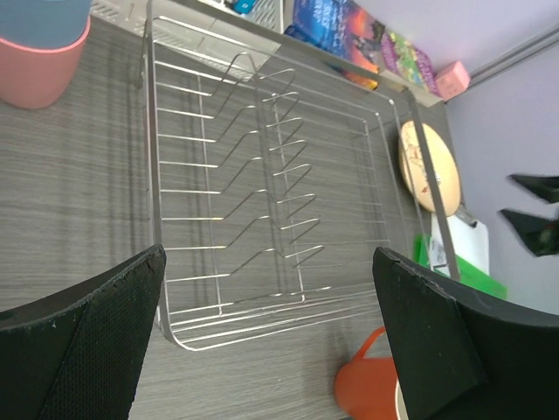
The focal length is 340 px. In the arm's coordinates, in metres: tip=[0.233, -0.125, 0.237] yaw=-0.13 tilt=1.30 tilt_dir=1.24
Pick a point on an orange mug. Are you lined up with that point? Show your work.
Orange mug: at (370, 385)
Spot straight below the gripper: (137, 299)
Error right in the image ≈ 0.242 m
Error up in the image ≈ -0.083 m
Image right, in the arm's axes = (cos(yaw), sin(yaw)) = (cos(-0.13), sin(-0.13)) = (0.992, -0.130)
Image up, in the arm's axes = (-sin(yaw), cos(yaw)) = (0.130, 0.992)
Move = error right × image right + error up × image up = 0.242 × (0.992, -0.130) + (-0.083) × (0.130, 0.992) = (0.229, -0.114) m
Target = tip + move = (0.233, -0.125) + (0.229, -0.114) = (0.462, -0.239) m
Length of the move = √(0.229² + (-0.114)²) = 0.256 m
Lined up (within 0.02 m)? 0.256 ≥ 0.02, so no
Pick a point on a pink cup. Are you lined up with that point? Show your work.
Pink cup: at (39, 66)
Spot straight below the gripper: (137, 299)
Error right in the image ≈ -0.111 m
Error up in the image ≈ 0.148 m
Image right, in the arm's axes = (cos(yaw), sin(yaw)) = (cos(-0.13), sin(-0.13)) = (0.992, -0.130)
Image up, in the arm's axes = (-sin(yaw), cos(yaw)) = (0.130, 0.992)
Move = error right × image right + error up × image up = -0.111 × (0.992, -0.130) + 0.148 × (0.130, 0.992) = (-0.091, 0.161) m
Target = tip + move = (0.233, -0.125) + (-0.091, 0.161) = (0.142, 0.036) m
Length of the move = √((-0.091)² + 0.161²) = 0.185 m
Lined up (within 0.02 m)? 0.185 ≥ 0.02, so no
